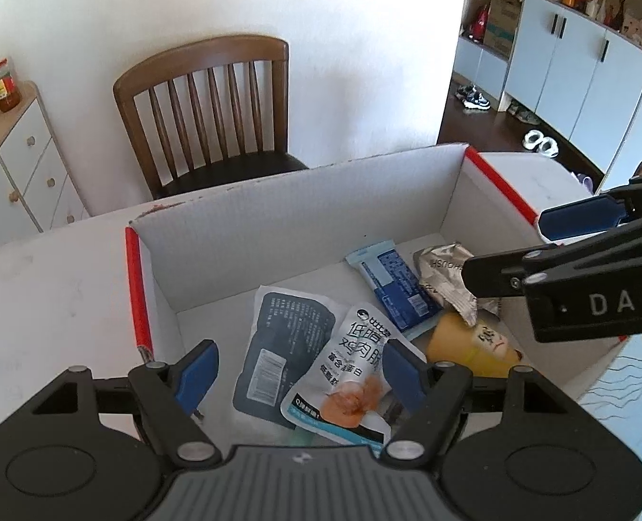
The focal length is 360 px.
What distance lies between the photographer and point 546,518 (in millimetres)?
36

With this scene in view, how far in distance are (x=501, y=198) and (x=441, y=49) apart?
101.1 cm

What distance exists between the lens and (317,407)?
20.4cm

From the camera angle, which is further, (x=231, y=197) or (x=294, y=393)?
(x=231, y=197)

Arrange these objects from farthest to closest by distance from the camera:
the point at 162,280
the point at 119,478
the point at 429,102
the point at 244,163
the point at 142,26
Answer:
the point at 429,102 → the point at 244,163 → the point at 142,26 → the point at 162,280 → the point at 119,478

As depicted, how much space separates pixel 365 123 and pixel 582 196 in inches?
32.70

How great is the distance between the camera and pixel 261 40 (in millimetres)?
765

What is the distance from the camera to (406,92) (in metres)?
1.088

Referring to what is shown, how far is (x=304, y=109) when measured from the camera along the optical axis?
103.2 centimetres

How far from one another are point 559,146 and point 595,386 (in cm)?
240.9

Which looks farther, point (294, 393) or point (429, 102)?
point (429, 102)

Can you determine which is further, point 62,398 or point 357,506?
point 62,398

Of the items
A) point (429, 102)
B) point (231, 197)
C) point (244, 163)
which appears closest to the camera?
point (231, 197)

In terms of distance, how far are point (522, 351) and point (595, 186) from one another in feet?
6.982

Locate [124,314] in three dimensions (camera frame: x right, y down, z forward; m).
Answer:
(-0.177, 0.050, 0.287)

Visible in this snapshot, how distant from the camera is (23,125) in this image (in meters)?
0.581

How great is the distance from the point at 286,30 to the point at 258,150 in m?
0.364

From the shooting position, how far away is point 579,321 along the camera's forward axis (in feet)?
0.242

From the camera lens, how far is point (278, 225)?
10.43 inches

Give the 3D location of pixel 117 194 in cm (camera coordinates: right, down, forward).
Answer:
(-65.4, -21.4, 100.4)

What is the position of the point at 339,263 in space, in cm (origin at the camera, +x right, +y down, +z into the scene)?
(1.7, 0.3, 32.9)

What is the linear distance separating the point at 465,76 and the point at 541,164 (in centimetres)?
253.0

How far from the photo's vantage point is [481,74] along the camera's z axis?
2280 mm
